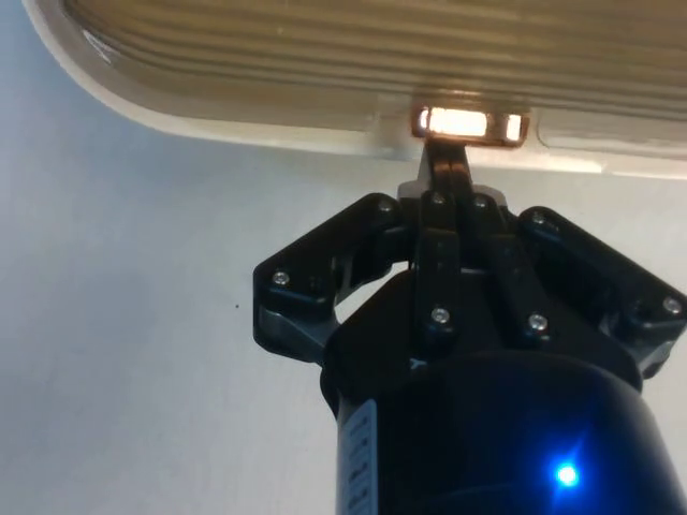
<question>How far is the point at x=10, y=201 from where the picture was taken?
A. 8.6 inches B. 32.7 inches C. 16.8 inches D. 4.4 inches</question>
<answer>C</answer>
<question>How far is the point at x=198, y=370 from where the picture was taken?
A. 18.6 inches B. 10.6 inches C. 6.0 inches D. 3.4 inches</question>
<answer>A</answer>
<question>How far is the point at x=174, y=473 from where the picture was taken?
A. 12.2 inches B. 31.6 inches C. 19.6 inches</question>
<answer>C</answer>
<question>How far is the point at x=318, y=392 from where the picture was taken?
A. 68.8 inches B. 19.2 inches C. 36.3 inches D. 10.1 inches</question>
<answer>B</answer>
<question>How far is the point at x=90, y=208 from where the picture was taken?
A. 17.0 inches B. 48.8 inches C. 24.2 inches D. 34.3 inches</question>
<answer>A</answer>
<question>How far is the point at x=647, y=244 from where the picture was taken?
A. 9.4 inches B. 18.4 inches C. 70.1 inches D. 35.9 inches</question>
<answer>B</answer>
